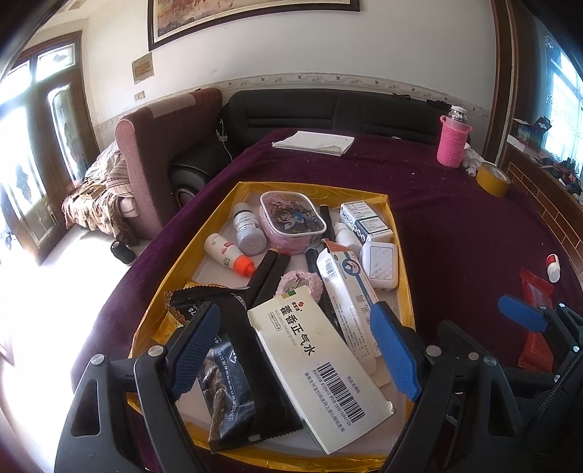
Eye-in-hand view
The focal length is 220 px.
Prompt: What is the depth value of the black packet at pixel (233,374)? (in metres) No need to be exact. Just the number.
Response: 0.12

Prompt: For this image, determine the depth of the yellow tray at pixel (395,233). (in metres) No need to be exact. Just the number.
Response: 0.23

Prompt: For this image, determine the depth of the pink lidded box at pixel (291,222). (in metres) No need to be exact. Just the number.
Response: 0.26

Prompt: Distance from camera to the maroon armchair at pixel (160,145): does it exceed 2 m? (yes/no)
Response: no

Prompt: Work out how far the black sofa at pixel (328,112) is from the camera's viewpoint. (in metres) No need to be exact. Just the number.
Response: 1.28

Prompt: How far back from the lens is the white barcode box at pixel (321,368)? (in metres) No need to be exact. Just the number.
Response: 0.10

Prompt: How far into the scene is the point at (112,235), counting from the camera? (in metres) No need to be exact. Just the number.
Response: 1.46

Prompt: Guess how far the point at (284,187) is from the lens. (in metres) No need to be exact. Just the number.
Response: 0.32

